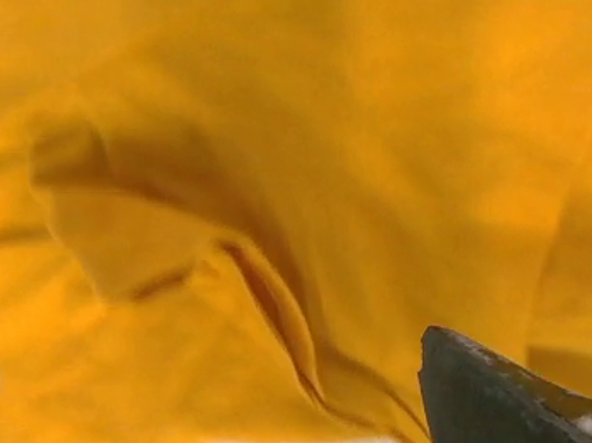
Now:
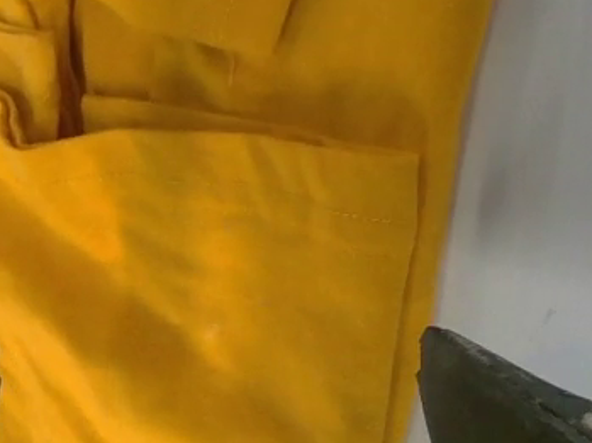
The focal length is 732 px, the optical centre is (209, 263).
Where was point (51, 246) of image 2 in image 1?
out of view
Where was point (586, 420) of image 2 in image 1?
on the gripper
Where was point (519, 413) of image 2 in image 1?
on the gripper
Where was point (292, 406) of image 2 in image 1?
out of view
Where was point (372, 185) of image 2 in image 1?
out of view
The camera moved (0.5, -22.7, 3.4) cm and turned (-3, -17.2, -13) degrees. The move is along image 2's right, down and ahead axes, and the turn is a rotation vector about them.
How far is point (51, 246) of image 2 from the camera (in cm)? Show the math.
Match in image 1: out of view, so can't triangulate
Depth ~ 21.8 cm
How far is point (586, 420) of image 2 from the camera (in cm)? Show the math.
Match in image 1: it moves with the camera, so can't triangulate
Depth ~ 9.5 cm
